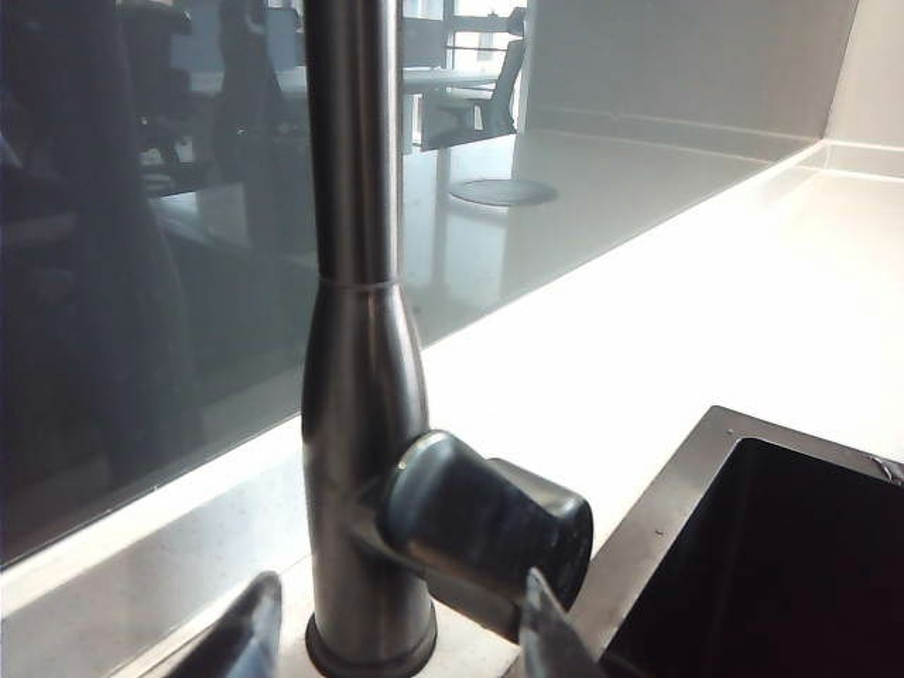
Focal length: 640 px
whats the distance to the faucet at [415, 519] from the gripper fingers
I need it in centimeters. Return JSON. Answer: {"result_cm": 1.7}
